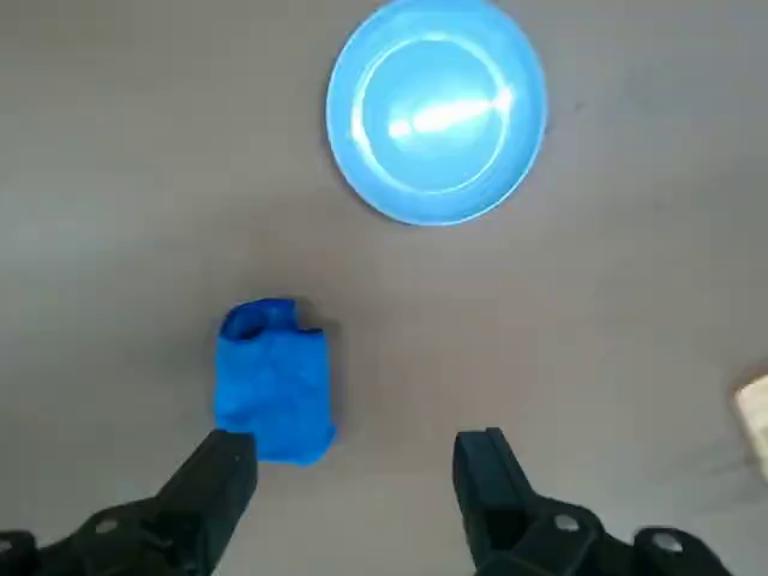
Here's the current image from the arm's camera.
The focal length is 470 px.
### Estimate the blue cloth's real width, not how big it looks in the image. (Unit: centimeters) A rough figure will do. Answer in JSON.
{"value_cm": 11}

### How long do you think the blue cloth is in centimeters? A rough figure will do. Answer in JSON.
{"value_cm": 17}

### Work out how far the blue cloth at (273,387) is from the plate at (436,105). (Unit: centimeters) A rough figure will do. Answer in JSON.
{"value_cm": 31}

